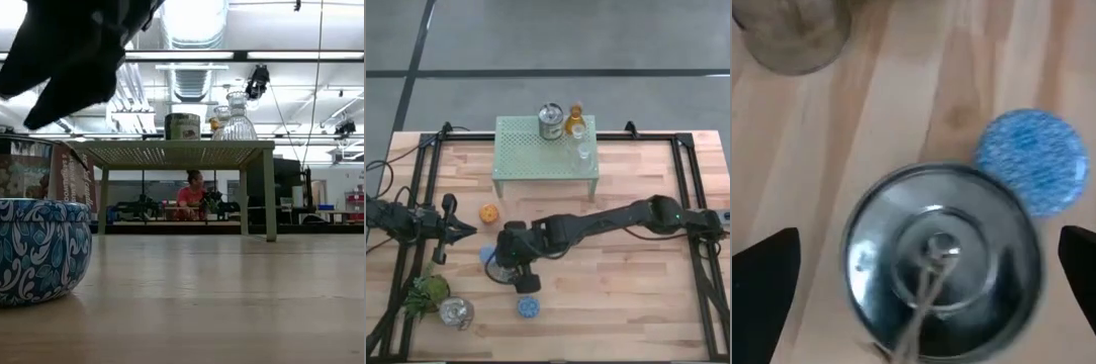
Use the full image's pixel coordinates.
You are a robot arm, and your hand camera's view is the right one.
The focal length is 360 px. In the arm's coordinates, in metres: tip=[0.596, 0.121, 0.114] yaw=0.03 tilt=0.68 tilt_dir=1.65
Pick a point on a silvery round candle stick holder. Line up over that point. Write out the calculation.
Silvery round candle stick holder: at (943, 278)
Where the gripper would land: (936, 257)
Offset right in the image ≈ 0.002 m
Offset up in the image ≈ -0.008 m
Image right, in the arm's axes = (cos(yaw), sin(yaw)) = (cos(0.03), sin(0.03)) = (1.000, 0.030)
Image up, in the arm's axes = (-sin(yaw), cos(yaw)) = (-0.030, 1.000)
Move = offset right × image right + offset up × image up = 0.002 × (1.000, 0.030) + (-0.008) × (-0.030, 1.000) = (0.002, -0.008) m
New position = tip + move = (0.596, 0.121) + (0.002, -0.008) = (0.598, 0.113) m
Length of the move = √(0.002² + (-0.008)²) = 0.008 m
Lined up before the move (within 0.02 m)? 0.008 < 0.02, so yes
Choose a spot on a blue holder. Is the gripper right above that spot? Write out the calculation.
Blue holder: at (1030, 154)
Where the gripper would land: (936, 257)
Offset right in the image ≈ 0.053 m
Offset up in the image ≈ 0.059 m
Image right, in the arm's axes = (cos(yaw), sin(yaw)) = (cos(0.03), sin(0.03)) = (1.000, 0.030)
Image up, in the arm's axes = (-sin(yaw), cos(yaw)) = (-0.030, 1.000)
Move = offset right × image right + offset up × image up = 0.053 × (1.000, 0.030) + 0.059 × (-0.030, 1.000) = (0.051, 0.061) m
New position = tip + move = (0.596, 0.121) + (0.051, 0.061) = (0.647, 0.182) m
Length of the move = √(0.051² + 0.061²) = 0.080 m
Lined up (within 0.02 m)? 0.080 ≥ 0.02, so no
